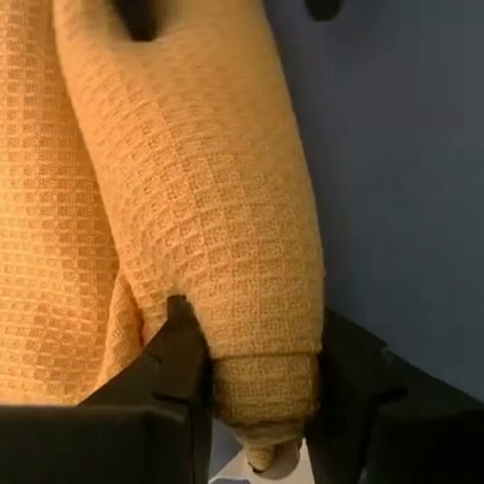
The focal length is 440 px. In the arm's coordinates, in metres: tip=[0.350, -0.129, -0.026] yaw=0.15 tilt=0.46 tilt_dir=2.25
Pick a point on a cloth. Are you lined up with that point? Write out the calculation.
Cloth: pixel (42, 170)
Where the gripper would land: (249, 323)
Offset right in the picture ≈ -0.054 m
Offset up in the picture ≈ 0.040 m
Picture right, in the arm's axes = (cos(yaw), sin(yaw)) = (cos(0.15), sin(0.15)) = (0.989, 0.149)
Picture up, in the arm's axes = (-sin(yaw), cos(yaw)) = (-0.149, 0.989)
Move = offset right × picture right + offset up × picture up = -0.054 × (0.989, 0.149) + 0.040 × (-0.149, 0.989) = (-0.059, 0.032) m
Target = tip + move = (0.350, -0.129) + (-0.059, 0.032) = (0.291, -0.097) m
Distance to move = √((-0.059)² + 0.032²) = 0.067 m
Lined up (within 0.02 m)? 0.067 ≥ 0.02, so no
